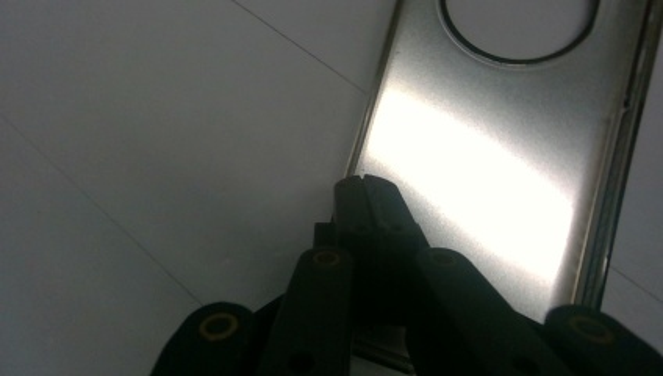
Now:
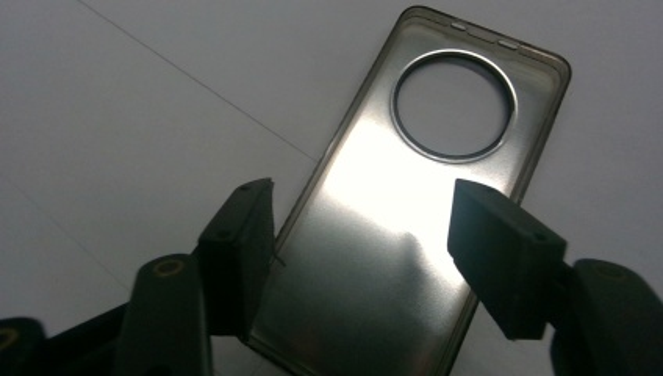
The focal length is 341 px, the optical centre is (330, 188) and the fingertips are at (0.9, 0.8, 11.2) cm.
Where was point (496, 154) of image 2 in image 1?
[589, 45]
